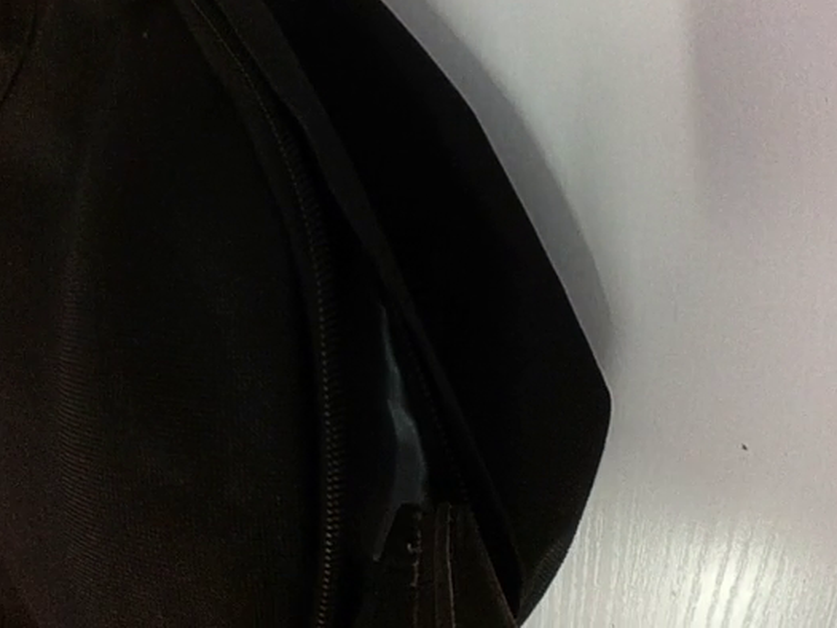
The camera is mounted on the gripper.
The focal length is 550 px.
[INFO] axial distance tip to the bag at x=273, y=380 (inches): 1.2
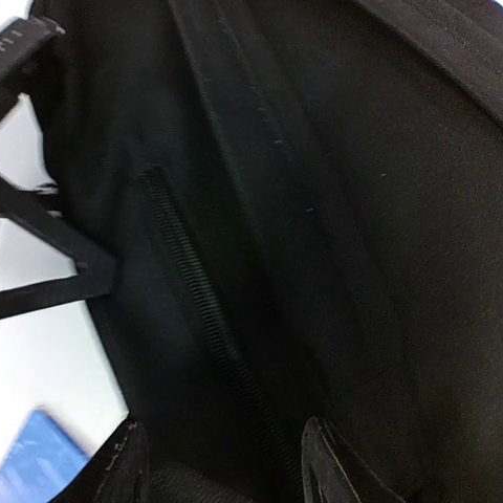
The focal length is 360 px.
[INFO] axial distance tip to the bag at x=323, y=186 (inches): 2.7
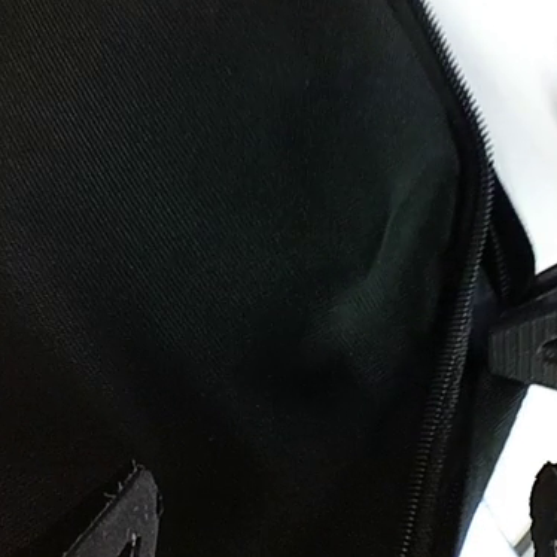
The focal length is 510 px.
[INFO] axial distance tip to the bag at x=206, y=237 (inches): 2.0
